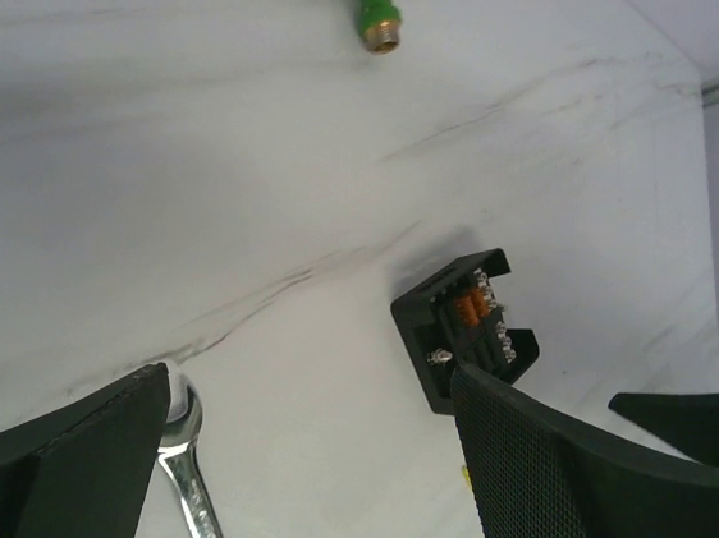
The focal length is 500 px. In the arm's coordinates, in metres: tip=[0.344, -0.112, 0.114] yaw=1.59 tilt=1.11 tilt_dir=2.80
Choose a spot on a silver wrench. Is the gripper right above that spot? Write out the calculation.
Silver wrench: pixel (179, 435)
Going straight down, the gripper lands at: (165, 368)
Error right in the image ≈ 0.006 m
Error up in the image ≈ -0.031 m
Image right, in the arm's axes = (cos(yaw), sin(yaw)) = (cos(1.59), sin(1.59)) = (-0.019, 1.000)
Image up, in the arm's axes = (-sin(yaw), cos(yaw)) = (-1.000, -0.019)
Move = error right × image right + error up × image up = 0.006 × (-0.019, 1.000) + (-0.031) × (-1.000, -0.019) = (0.031, 0.007) m
New position = tip + move = (0.344, -0.112) + (0.031, 0.007) = (0.375, -0.105) m
Distance to move = √(0.031² + 0.007²) = 0.032 m
Lined up (within 0.02 m)? 0.032 ≥ 0.02, so no
